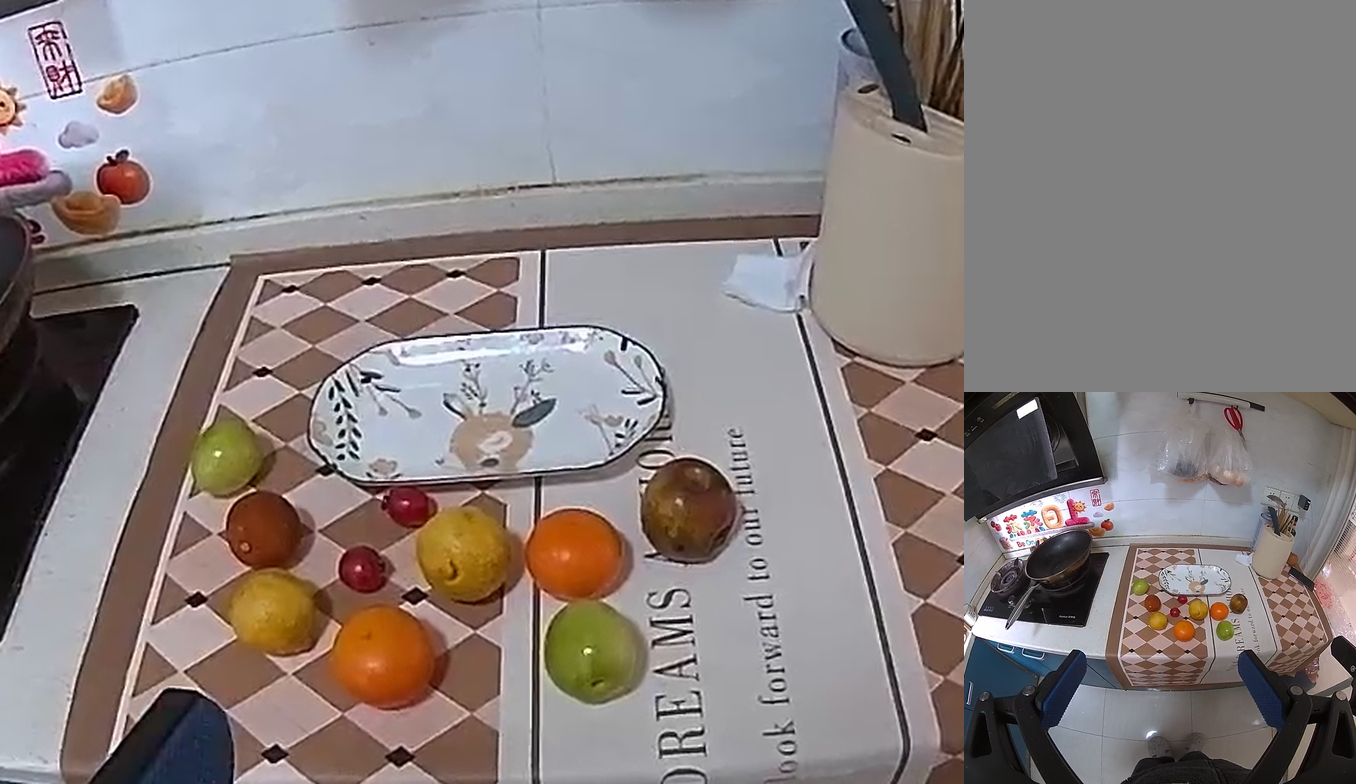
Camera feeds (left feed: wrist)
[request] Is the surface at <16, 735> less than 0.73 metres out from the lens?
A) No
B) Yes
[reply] B
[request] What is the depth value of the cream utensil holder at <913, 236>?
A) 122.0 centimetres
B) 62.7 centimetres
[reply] B
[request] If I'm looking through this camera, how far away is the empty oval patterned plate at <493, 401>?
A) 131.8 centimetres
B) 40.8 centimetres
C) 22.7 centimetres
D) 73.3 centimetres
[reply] D
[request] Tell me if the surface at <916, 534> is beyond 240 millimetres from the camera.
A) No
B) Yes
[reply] B
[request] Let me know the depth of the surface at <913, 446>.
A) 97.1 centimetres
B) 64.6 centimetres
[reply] B
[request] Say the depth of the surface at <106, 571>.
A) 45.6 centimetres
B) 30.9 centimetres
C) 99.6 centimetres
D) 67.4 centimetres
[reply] D
